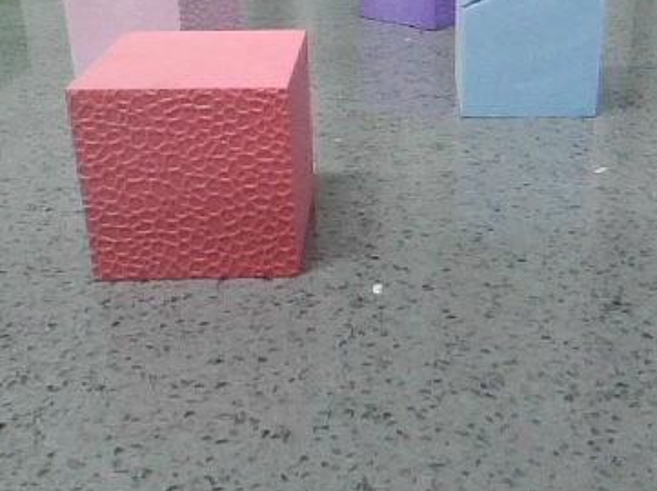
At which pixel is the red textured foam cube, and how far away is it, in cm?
(190, 148), 24.9 cm
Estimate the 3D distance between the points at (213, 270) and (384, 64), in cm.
31.5
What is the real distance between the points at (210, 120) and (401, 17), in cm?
30.7
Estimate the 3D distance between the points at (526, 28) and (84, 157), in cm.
19.6
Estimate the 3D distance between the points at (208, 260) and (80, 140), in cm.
4.9
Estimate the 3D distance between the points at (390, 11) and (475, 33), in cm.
17.5
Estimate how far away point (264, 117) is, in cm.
24.7
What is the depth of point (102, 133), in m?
0.247
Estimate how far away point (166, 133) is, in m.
0.247
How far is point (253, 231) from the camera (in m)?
0.260
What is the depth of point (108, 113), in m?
0.245
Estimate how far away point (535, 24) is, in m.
0.374
